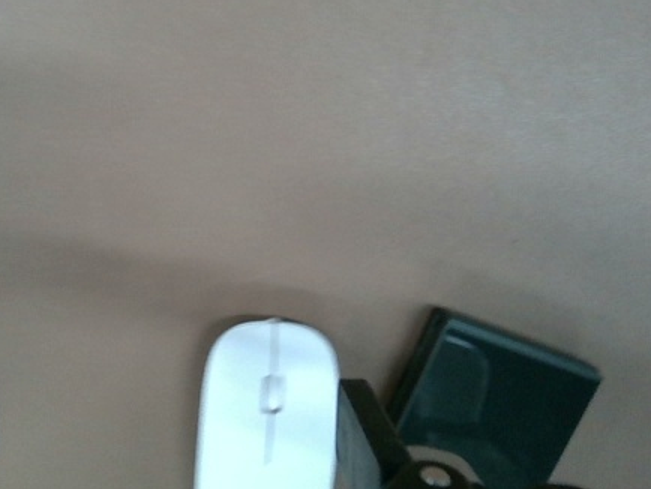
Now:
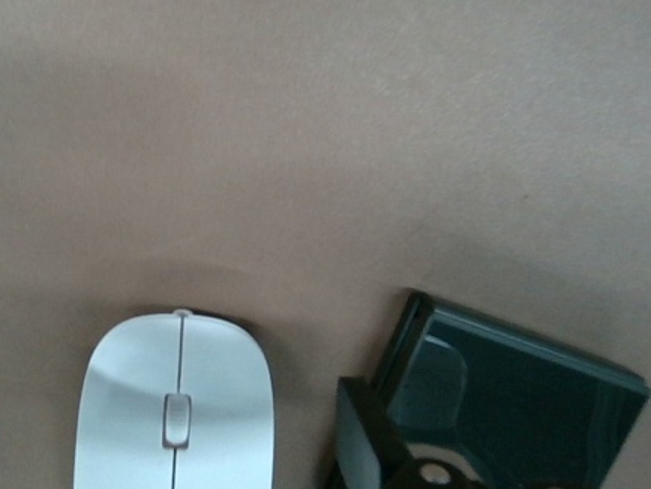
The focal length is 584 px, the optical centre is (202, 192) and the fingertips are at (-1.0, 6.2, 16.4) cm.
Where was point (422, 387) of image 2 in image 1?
[447, 385]
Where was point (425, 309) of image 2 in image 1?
[443, 319]
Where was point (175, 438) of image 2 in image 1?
[271, 405]
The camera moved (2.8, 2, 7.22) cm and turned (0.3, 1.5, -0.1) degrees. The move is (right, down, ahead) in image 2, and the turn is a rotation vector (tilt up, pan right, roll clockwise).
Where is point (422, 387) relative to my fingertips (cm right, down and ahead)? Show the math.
In image 1: (447, 385)
Lens distortion: small
Without the rotation = (447, 385) rotated by (-0.3, -1.5, 0.1) degrees = (429, 387)
Parallax in x = 429 - 422 = 7 px, too small to triangulate
Estimated depth ≈ 16.7 cm
Right of the camera = (x - centre x) * depth / focal length = (422 - 202) * 16.7 / 584 = 6.3 cm
Down from the camera = (y - centre y) * depth / focal length = (387 - 192) * 16.7 / 584 = 5.6 cm
From the fingertips = (right, down, depth) - fingertips = (6.3, 5.6, 16.7) - (-1.0, 6.2, 16.4) = (7.3, -0.6, 0.3) cm
Between the fingers? no
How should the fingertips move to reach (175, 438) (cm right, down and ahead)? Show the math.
In image 1: (271, 405)
Lens distortion: small
Without the rotation = (271, 405) rotated by (-0.3, -1.5, 0.1) degrees = (255, 408)
Parallax in x = 255 - 175 = 80 px
Pixels from centre = 255 - 202 = 53 px
Depth = (focal length * move right - pixels from centre * move ahead) / parallax = (584 * 2.8 - 53 * 7.22) / 80 = (1635.2 - 382.66) / 80 = 1252.54 / 80 = 15.7 cm
Right of the camera = (x - centre x) * depth / focal length = (175 - 202) * 15.7 / 584 = -0.7 cm
Down from the camera = (y - centre y) * depth / focal length = (438 - 192) * 15.7 / 584 = 6.6 cm
From the fingertips = (right, down, depth) - fingertips = (-0.7, 6.6, 15.7) - (-1.0, 6.2, 16.4) = (0.3, 0.4, -0.7) cm
Between the fingers? yes
